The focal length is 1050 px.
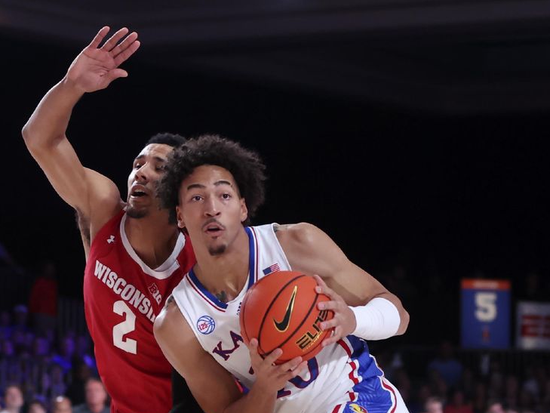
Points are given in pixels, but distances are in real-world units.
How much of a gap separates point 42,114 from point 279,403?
1436 millimetres

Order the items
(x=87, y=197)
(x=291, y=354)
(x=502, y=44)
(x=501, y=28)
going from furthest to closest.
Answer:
(x=502, y=44)
(x=501, y=28)
(x=87, y=197)
(x=291, y=354)

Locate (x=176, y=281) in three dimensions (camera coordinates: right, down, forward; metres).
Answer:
(-0.40, 0.30, 4.26)

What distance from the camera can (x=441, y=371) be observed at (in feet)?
43.7

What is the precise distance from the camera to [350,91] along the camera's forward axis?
1659 cm

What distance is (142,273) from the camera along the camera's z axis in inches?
167

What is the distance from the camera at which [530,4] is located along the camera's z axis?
1189 cm

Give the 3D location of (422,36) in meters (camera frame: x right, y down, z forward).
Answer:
(1.75, -2.02, 12.60)

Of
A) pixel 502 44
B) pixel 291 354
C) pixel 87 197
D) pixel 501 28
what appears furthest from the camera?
pixel 502 44

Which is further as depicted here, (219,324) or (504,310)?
(504,310)

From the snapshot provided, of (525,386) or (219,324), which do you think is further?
(525,386)

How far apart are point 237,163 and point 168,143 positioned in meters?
0.64

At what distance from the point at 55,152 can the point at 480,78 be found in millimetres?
14018

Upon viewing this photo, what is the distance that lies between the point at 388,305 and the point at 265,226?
1.73 ft

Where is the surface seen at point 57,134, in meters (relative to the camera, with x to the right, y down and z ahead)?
(-0.84, -0.28, 4.07)

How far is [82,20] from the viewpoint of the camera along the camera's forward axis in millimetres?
12843

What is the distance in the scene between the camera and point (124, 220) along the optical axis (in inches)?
170

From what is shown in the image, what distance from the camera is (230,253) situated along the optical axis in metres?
3.64

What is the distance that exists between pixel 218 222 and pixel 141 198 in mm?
704

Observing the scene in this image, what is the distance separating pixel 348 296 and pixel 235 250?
426 millimetres

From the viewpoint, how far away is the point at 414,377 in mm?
13810

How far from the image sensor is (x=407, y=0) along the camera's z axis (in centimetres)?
1211

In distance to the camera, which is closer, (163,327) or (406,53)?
(163,327)
